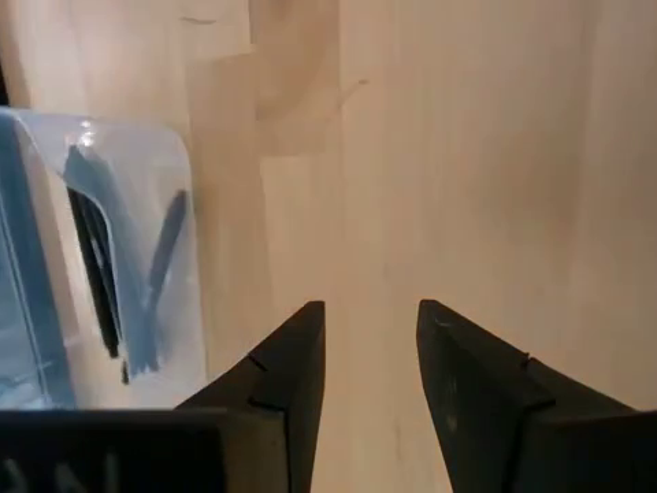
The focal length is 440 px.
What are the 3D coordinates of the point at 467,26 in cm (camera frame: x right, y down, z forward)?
(5.0, -8.0, 16.0)

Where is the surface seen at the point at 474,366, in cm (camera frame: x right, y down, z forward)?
(2.5, 2.0, 7.4)

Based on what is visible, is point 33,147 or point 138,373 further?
point 33,147

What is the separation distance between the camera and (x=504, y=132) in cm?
16.2

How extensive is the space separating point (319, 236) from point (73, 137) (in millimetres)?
137

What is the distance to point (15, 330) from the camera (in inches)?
13.46

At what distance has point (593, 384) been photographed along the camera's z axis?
0.166 metres

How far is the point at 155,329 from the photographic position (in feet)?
0.795

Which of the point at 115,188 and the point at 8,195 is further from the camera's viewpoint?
the point at 8,195

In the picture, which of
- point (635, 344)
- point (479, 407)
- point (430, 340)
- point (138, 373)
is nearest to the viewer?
point (479, 407)

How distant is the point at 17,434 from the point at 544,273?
0.556 ft

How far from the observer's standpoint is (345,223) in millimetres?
207

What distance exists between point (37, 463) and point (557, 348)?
0.177 metres

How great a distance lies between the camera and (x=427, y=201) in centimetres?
18.3

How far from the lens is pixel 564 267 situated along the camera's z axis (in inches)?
6.39

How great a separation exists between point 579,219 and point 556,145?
0.027m

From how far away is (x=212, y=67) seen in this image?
225 millimetres
